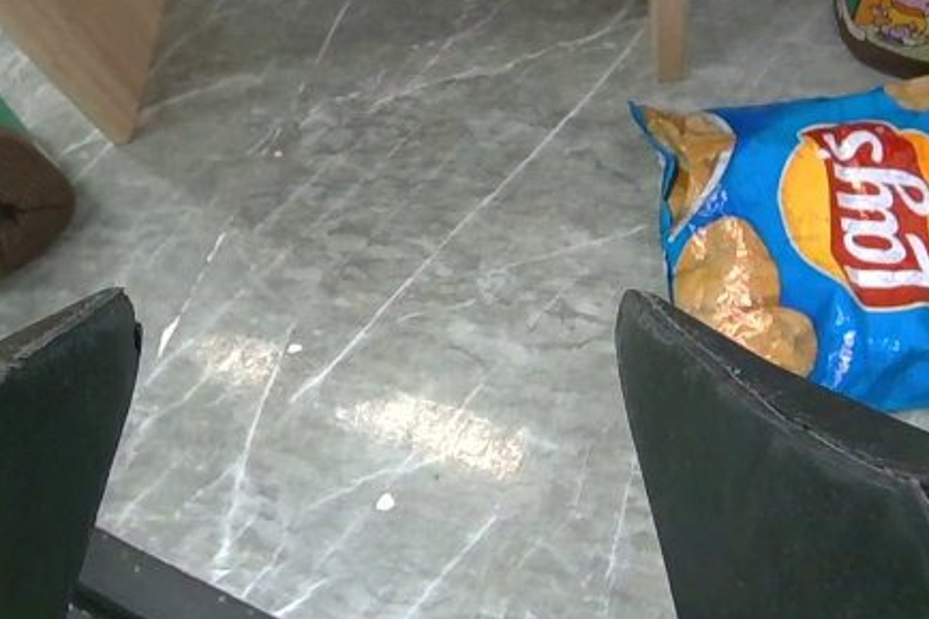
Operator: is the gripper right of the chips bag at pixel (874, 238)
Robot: no
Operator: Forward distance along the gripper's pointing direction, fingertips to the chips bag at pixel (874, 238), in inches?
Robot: about 6.9 inches
